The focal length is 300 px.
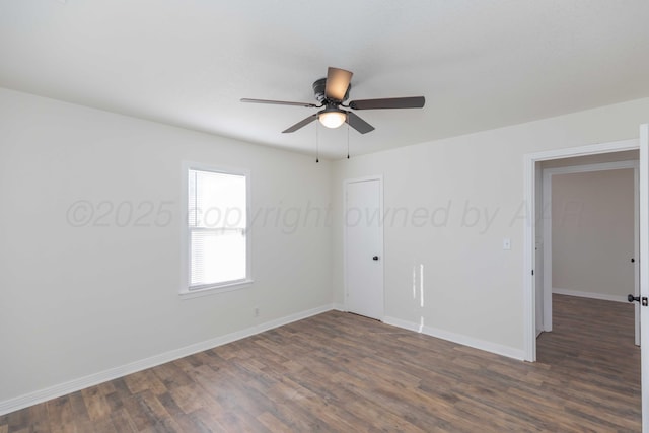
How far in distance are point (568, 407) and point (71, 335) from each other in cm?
426

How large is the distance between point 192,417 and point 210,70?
2609 millimetres

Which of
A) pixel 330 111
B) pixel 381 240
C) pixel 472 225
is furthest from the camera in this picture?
pixel 381 240

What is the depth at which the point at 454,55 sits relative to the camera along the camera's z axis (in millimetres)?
1926

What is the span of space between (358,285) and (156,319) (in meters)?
2.88

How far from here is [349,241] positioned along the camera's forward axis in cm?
503

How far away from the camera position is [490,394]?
8.61ft

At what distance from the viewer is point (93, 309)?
284cm

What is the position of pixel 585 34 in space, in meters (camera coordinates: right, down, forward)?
(1.49, -1.03, 1.73)

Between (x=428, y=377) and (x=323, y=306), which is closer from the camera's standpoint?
(x=428, y=377)

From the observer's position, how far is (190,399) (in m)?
2.60

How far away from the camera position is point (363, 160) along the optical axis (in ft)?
15.8

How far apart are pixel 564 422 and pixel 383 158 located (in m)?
3.45

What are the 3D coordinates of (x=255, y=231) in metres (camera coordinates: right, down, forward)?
(-0.96, 0.21, 4.18)

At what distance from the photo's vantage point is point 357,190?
492cm

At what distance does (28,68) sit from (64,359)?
93.5 inches

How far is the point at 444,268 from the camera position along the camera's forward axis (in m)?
3.95

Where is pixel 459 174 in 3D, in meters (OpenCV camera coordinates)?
(1.70, -0.52, 3.82)

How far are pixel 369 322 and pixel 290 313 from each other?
3.92 feet

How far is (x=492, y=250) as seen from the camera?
3.56 metres

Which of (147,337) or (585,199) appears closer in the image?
(147,337)

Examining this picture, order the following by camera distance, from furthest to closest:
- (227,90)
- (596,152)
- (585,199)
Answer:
1. (585,199)
2. (596,152)
3. (227,90)

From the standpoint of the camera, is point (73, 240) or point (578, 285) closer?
point (73, 240)
